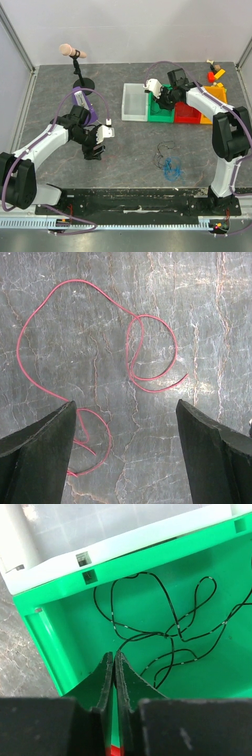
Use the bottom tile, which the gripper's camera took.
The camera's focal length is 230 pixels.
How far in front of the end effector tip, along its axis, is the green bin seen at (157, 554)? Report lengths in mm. About 29 mm
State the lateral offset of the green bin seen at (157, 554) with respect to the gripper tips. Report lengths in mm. Right: 24 mm
